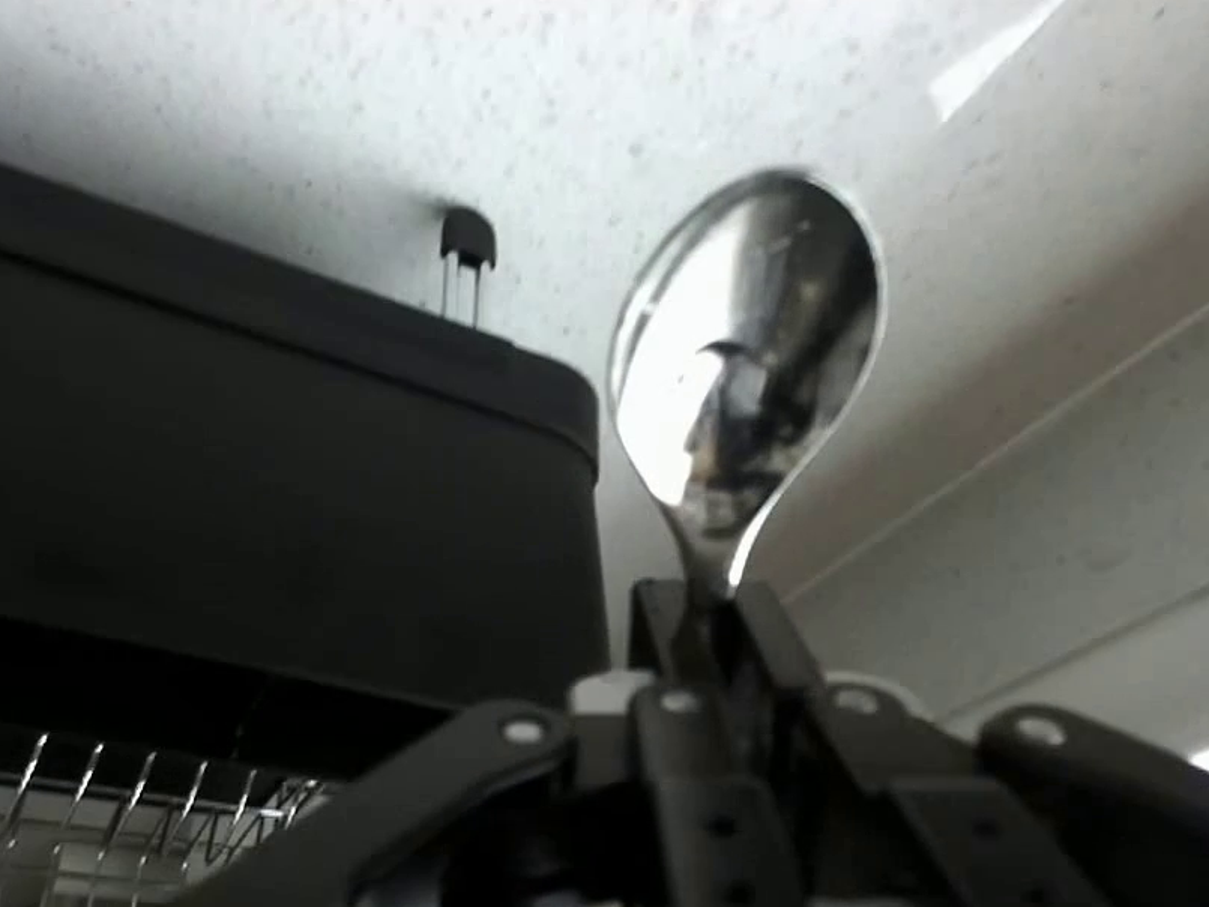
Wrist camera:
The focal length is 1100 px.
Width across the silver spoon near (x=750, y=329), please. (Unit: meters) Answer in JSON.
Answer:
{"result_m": 0.04}
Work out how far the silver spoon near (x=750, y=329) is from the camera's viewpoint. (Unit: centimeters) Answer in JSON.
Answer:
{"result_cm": 17}
